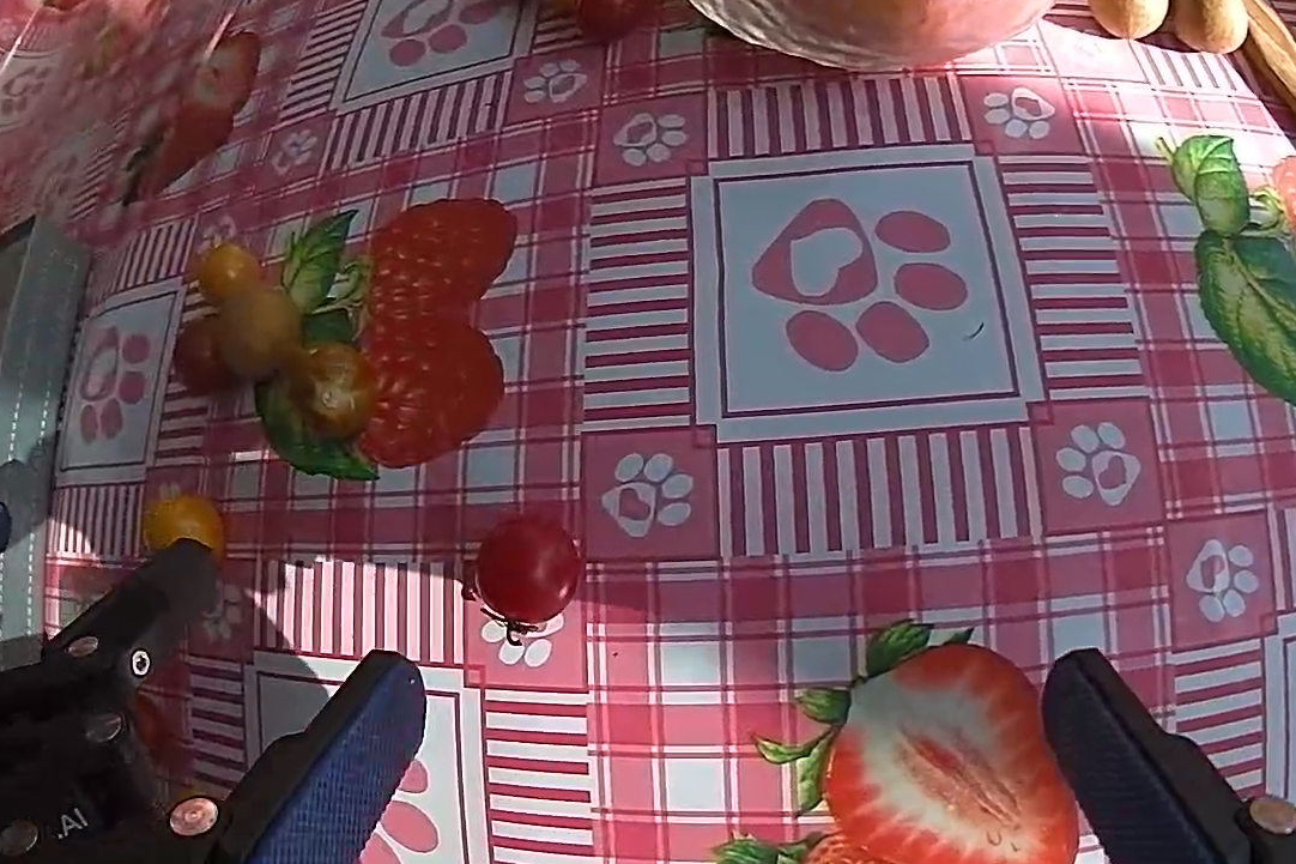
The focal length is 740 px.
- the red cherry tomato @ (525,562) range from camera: 5.5 inches.
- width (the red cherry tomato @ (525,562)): 0.8 inches.
